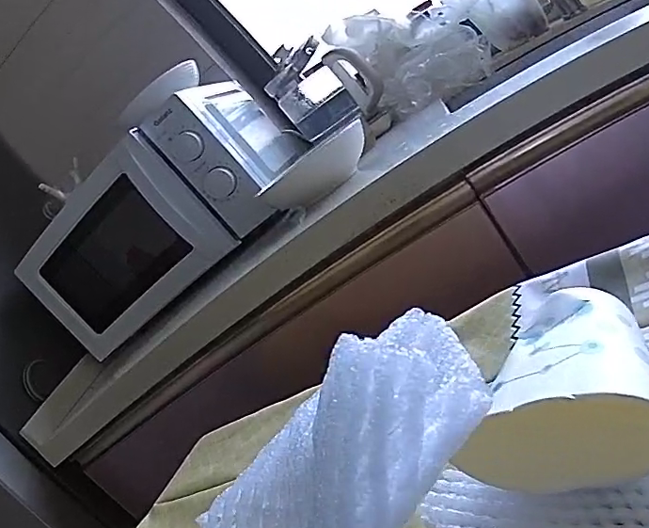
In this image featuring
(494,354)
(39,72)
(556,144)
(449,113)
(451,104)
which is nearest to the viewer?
(494,354)

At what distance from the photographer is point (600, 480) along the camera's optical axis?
0.561 ft

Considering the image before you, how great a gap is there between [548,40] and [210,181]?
62.3 centimetres

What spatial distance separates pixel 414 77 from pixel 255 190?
0.371m

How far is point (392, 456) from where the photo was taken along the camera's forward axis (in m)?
0.101

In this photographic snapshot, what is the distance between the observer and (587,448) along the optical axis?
0.170 metres

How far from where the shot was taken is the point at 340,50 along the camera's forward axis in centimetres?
101.5

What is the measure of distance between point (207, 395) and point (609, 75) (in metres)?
0.609

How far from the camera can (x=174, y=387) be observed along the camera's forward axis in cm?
73.3

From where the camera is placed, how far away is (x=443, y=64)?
96.7 centimetres

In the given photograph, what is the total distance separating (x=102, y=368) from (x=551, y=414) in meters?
0.971

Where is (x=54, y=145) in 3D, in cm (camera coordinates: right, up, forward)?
(-61.2, 31.1, 123.1)

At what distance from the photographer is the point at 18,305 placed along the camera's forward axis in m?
0.991

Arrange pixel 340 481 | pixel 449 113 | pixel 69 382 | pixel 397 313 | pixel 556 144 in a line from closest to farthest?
pixel 340 481 → pixel 556 144 → pixel 397 313 → pixel 449 113 → pixel 69 382

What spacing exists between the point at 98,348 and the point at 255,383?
41.7 centimetres

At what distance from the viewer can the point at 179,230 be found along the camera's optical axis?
839mm

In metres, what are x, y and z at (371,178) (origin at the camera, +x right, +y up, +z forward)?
(0.051, 0.097, 0.642)

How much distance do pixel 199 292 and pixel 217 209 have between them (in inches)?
5.07

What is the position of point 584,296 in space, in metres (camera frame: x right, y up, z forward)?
(0.107, -0.009, 0.224)

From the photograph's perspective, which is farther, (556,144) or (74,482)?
(74,482)

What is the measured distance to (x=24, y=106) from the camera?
1204mm

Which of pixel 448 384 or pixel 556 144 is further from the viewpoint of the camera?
pixel 556 144

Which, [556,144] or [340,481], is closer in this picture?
[340,481]
